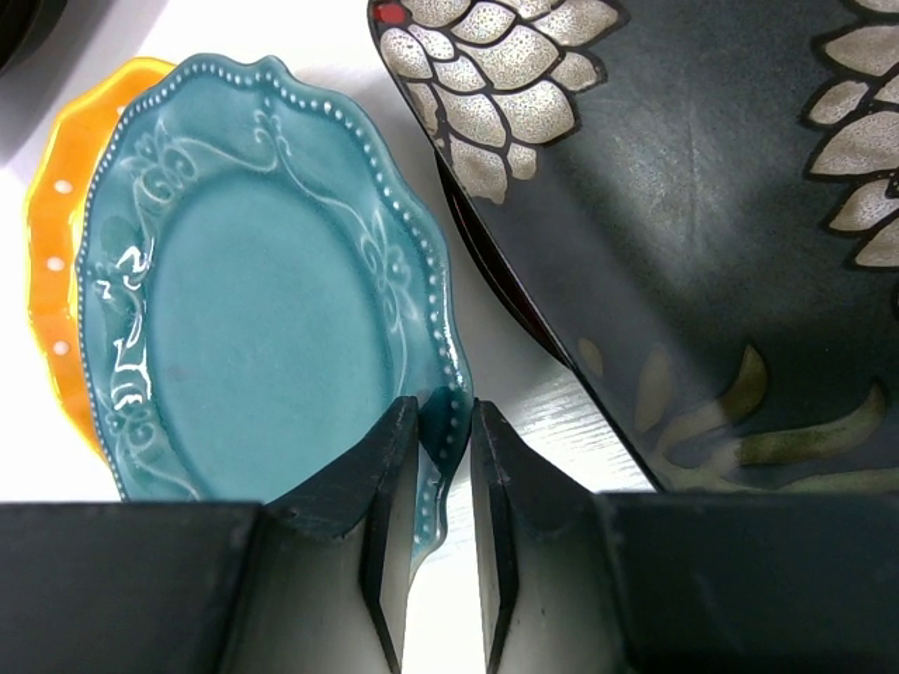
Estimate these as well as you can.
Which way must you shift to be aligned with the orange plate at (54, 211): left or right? Left, as far as I can tell.
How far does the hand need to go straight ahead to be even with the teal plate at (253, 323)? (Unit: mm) Looks like 51 millimetres.
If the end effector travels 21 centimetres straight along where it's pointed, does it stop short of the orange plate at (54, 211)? No.
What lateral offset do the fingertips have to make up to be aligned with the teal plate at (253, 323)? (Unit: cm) 6.9 centimetres to the left or so.
